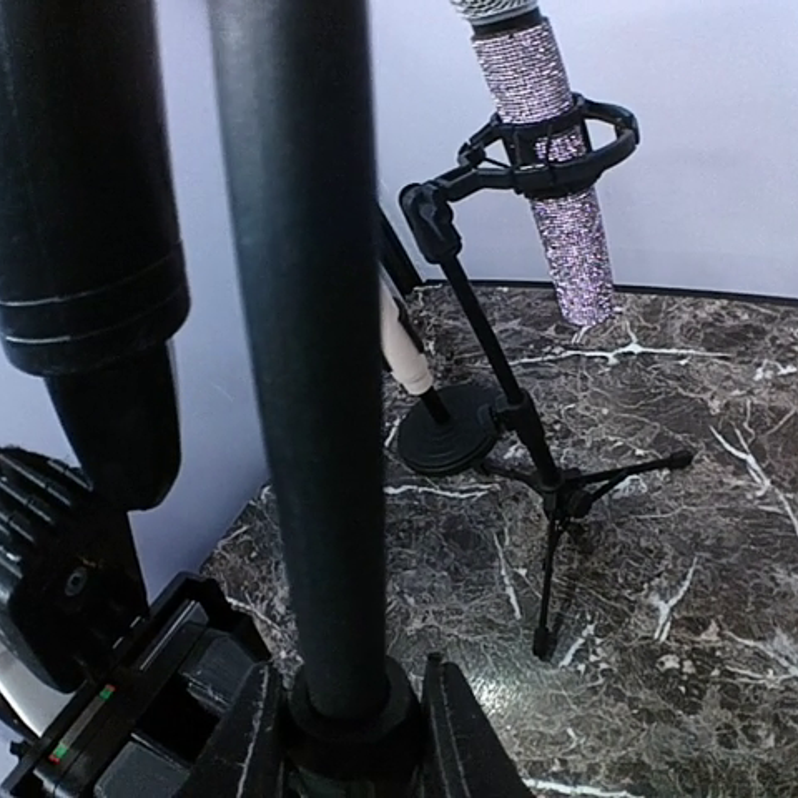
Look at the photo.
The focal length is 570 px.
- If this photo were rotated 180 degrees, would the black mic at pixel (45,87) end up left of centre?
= no
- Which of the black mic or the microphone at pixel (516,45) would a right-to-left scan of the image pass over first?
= the microphone
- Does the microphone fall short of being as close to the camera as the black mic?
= yes
